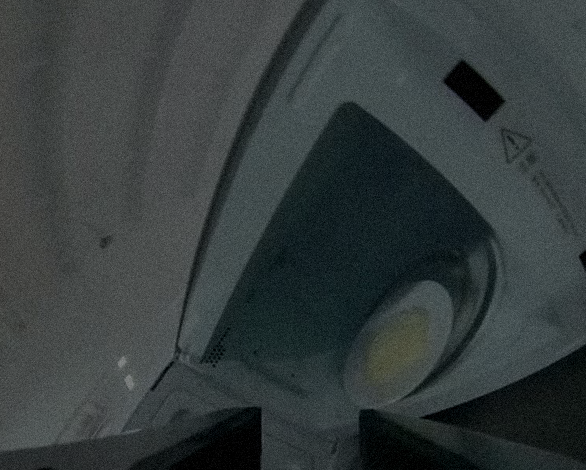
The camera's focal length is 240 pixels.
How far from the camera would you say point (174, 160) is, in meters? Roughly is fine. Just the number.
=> 4.3
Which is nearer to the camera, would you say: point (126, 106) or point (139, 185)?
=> point (126, 106)
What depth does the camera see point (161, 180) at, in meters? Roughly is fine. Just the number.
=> 4.3
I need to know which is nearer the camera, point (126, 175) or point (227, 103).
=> point (126, 175)
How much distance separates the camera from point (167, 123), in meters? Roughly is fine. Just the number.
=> 3.7
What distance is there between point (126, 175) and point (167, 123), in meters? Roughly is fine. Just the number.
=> 1.0
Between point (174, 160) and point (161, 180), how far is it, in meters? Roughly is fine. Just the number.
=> 0.4
